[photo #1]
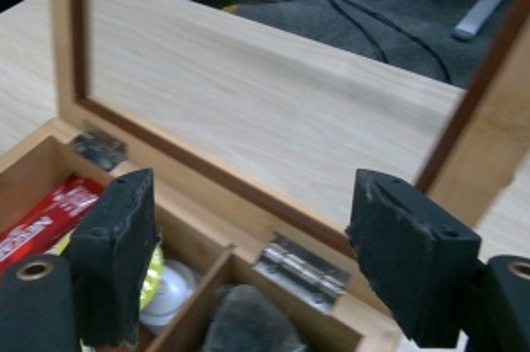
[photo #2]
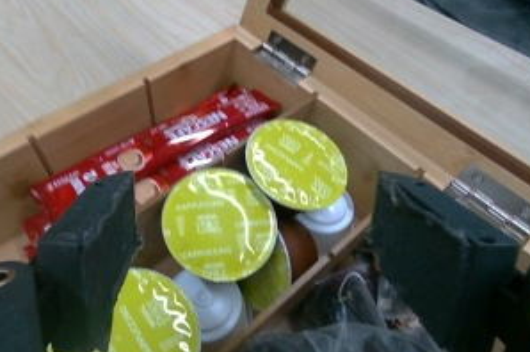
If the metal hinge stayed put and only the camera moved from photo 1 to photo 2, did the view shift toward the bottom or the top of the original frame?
the bottom

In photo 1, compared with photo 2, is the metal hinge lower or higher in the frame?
lower

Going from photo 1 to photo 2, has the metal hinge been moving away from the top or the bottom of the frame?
the bottom

